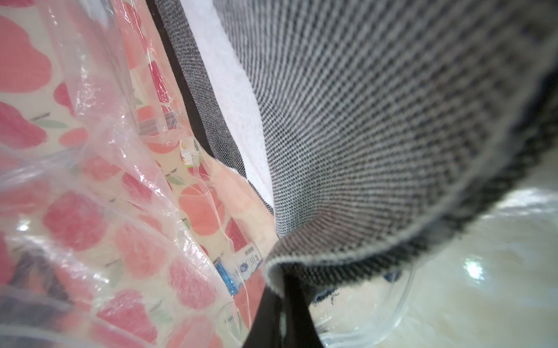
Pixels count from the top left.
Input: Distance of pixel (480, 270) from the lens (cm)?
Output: Approx. 9.0 centimeters.
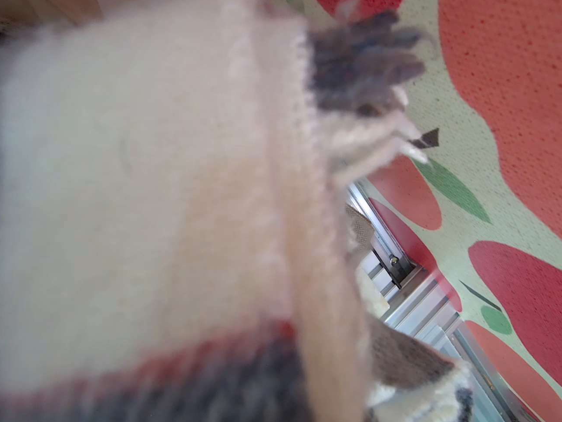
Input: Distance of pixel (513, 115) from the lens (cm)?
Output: Approx. 11.2 centimeters.
